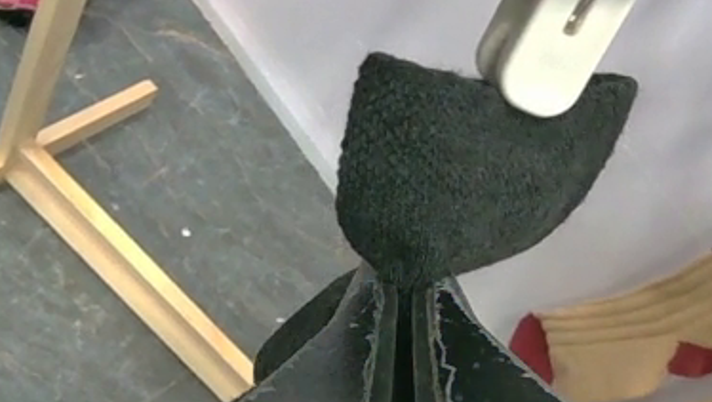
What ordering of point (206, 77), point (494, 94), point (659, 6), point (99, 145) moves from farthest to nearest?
1. point (206, 77)
2. point (99, 145)
3. point (659, 6)
4. point (494, 94)

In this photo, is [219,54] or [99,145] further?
[219,54]

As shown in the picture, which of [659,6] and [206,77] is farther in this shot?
[206,77]

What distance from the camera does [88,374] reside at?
0.547 m

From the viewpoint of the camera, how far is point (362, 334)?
4.07 inches

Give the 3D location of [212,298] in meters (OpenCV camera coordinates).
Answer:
(-0.105, 0.071, 0.622)

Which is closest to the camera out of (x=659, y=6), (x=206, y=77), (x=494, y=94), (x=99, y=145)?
(x=494, y=94)

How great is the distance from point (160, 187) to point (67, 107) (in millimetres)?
94

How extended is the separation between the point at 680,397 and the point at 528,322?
0.138 metres

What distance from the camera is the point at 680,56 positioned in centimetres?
54.1

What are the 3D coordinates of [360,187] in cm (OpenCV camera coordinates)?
(0.1, -0.2, 12.0)

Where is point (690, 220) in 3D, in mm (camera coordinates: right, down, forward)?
(239, 13, 572)

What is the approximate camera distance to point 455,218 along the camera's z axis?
124 mm

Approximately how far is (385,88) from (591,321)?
51.5 cm

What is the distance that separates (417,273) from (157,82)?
0.622 m

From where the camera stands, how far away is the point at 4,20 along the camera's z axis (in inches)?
26.30

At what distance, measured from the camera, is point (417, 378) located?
0.091 metres

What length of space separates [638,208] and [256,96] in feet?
1.174

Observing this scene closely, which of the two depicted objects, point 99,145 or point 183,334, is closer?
point 183,334

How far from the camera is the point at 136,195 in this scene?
2.101 ft

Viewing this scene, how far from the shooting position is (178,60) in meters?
0.739

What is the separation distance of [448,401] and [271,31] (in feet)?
2.356

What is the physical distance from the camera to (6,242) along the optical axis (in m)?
0.569
